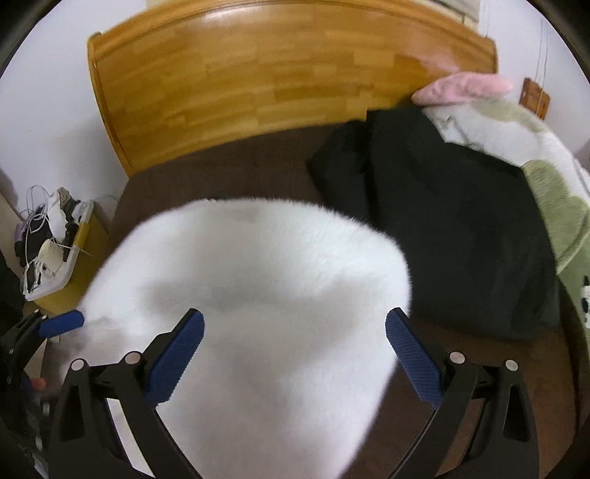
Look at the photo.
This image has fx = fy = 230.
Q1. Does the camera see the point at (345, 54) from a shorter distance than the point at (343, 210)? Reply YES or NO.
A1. NO.

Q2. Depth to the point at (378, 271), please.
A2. Approx. 16.4 cm.

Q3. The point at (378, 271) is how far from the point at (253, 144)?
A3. Approx. 49.7 cm.

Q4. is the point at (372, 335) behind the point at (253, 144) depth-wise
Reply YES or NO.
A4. NO.

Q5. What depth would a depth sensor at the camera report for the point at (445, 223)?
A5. Approx. 28.4 cm.

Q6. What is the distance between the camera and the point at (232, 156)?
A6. Approx. 51.3 cm.

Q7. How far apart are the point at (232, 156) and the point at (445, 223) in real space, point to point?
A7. Approx. 47.9 cm.

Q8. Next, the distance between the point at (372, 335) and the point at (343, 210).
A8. Approx. 25.6 cm.

